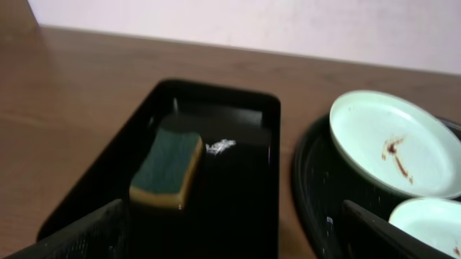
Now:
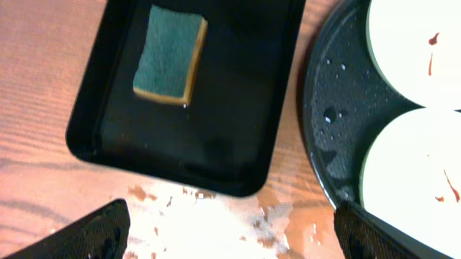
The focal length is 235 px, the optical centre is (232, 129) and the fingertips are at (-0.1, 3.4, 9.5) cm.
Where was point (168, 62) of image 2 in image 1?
[167, 167]
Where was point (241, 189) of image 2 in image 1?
out of view
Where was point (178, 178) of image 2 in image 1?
out of view
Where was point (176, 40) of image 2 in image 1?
[177, 152]
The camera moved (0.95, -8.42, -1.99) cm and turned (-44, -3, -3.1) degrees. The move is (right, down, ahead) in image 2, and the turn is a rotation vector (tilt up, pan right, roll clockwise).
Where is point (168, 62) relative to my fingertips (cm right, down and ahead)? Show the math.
In image 1: (167, 167)
Lens distortion: small
Without the rotation = (167, 167) rotated by (44, 3, 3.1) degrees = (172, -38)
Disparity in y = -38 - 62 = -100 px
Pixels from centre = -38 - 129 = -167 px
Depth = (focal length · move down - pixels from centre · move ahead) / disparity = (235 · (-8.42) - (-167) · (-1.99)) / (-100) = (-1978.7 - 332.33) / (-100) = -2311.03 / (-100) = 23.1 cm
Right of the camera = (x - centre x) · depth / focal length = (168 - 232) · 23.1 / 235 = -6.3 cm
Down from the camera = (y - centre y) · depth / focal length = (62 - 129) · 23.1 / 235 = -6.6 cm
From the fingertips = (right, down, depth) - fingertips = (-6.3, -6.6, 23.1) - (-0.1, 3.4, 9.5) = (-6.2, -10.0, 13.6) cm
If I closed now, would that point be between the fingertips? no
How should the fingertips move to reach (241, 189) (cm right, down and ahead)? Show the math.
In image 1: out of view, so can't triangulate
Estimated depth ≈ 24.2 cm
Right of the camera = (x - centre x) · depth / focal length = (241 - 232) · 24.2 / 235 = 0.9 cm
Down from the camera = (y - centre y) · depth / focal length = (189 - 129) · 24.2 / 235 = 6.2 cm
From the fingertips = (right, down, depth) - fingertips = (0.9, 6.2, 24.2) - (-0.1, 3.4, 9.5) = (1.0, 2.8, 14.7) cm
If I closed now, would that point be between the fingertips? no
